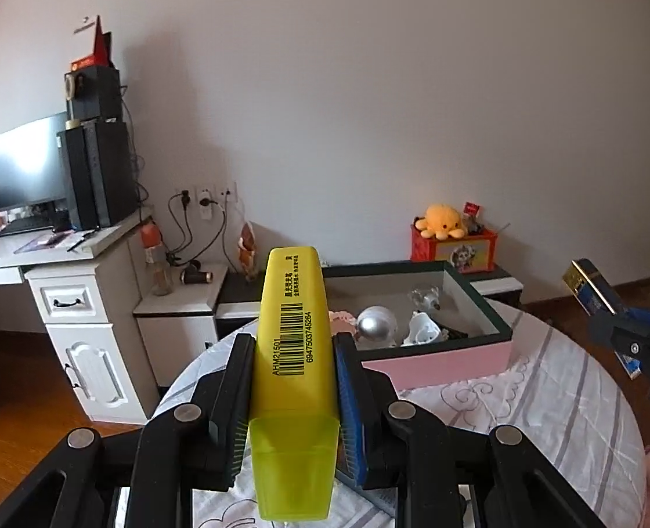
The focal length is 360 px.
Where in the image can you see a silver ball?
(375, 321)

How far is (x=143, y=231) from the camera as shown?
3.611 feet

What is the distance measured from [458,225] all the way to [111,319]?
128.5cm

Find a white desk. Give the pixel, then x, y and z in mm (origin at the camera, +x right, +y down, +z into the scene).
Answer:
(67, 288), at (-781, 83, 884)

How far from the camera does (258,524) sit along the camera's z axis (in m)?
0.23

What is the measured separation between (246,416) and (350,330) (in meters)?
0.33

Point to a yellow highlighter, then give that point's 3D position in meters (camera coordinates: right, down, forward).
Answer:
(296, 335), at (-0.009, 0.022, 0.111)

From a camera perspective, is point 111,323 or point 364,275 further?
point 111,323

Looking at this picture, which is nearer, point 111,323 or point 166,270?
point 111,323

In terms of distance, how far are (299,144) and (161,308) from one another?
808 mm

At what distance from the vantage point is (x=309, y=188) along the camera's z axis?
141.2 centimetres

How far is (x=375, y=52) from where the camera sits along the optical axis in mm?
1250

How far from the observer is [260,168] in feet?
4.46

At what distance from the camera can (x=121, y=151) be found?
1.12 meters

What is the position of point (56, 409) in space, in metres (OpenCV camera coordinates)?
(-1.133, 0.649, 1.127)

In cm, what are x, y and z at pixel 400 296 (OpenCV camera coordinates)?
(12.5, 5.4, 58.2)

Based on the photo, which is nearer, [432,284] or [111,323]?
[432,284]

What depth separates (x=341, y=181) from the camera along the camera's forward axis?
4.650ft

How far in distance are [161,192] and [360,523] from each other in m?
1.40

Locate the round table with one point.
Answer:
(577,422)

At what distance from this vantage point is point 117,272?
1.02 metres
